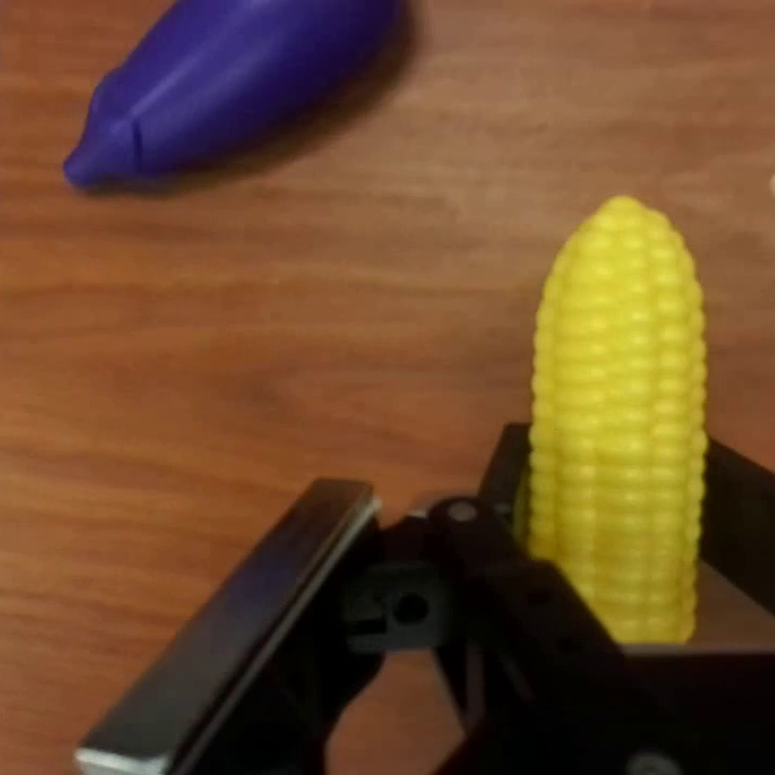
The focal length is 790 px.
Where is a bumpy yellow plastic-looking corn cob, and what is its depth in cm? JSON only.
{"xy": [619, 439], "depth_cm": 14.4}
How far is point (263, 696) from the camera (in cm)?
8.5
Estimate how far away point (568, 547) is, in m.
0.117
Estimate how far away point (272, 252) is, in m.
0.196
